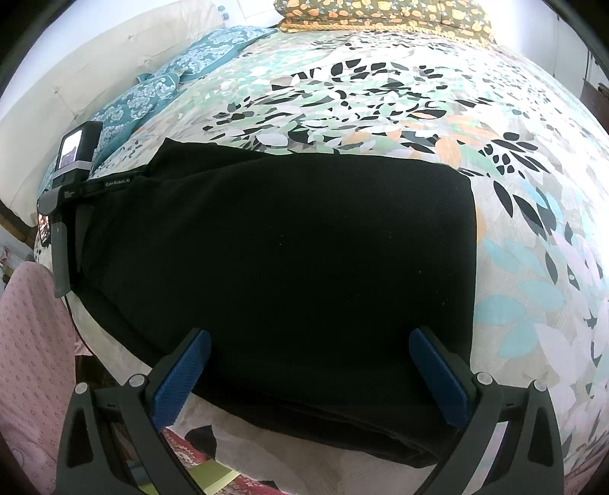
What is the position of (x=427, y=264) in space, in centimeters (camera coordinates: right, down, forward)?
(6.5, 0.1, 11.6)

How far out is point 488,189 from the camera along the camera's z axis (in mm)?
140

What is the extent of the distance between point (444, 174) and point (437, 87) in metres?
0.246

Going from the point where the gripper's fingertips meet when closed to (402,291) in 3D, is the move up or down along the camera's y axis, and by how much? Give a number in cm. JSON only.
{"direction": "up", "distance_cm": 2.2}

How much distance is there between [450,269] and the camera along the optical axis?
112mm

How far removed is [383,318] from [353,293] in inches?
0.79

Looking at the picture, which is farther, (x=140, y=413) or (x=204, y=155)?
(x=204, y=155)

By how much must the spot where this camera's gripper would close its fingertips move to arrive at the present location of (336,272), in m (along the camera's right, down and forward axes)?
(0.014, -0.031, -0.006)

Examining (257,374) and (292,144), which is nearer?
(257,374)

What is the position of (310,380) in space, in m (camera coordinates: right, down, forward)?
(0.001, 0.055, 0.099)

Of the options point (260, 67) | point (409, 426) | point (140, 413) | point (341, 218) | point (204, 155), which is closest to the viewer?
point (140, 413)

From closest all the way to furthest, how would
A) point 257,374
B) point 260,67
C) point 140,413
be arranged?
point 140,413 → point 257,374 → point 260,67

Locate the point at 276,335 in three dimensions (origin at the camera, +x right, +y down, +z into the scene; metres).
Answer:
(-0.016, 0.037, 0.115)

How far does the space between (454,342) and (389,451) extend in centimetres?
6.3

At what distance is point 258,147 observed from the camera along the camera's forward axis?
0.232 m

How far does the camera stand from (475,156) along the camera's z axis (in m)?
0.162

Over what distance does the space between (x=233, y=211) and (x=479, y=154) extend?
0.743ft

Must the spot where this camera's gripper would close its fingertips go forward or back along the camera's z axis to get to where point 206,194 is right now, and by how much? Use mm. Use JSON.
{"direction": "forward", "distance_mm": 36}

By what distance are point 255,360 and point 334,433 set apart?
54 mm

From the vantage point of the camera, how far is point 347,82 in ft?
0.974

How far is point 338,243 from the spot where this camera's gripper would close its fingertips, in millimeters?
50

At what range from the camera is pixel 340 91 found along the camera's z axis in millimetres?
283

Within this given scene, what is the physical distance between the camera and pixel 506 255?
0.113 meters

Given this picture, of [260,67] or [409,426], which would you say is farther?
[260,67]

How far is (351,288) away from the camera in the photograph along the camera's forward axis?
119mm

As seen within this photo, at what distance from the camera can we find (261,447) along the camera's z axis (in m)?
0.096

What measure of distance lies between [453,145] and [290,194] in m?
0.168
